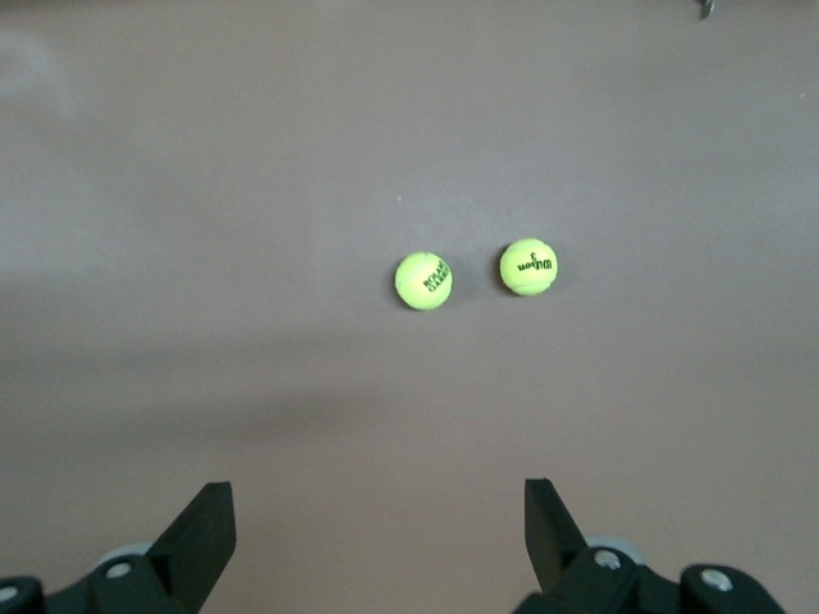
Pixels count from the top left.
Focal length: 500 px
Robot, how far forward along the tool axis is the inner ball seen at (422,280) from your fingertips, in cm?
41.1 centimetres.

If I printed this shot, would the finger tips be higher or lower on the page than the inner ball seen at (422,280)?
In the shot, the finger tips appear lower than the inner ball seen at (422,280).

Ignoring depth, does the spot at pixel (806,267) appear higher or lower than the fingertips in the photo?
In the photo, the spot at pixel (806,267) appears higher than the fingertips.

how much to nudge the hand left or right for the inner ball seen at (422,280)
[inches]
For the inner ball seen at (422,280): 1.0 inches to the right.

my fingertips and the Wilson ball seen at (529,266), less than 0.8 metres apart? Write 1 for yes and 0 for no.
1

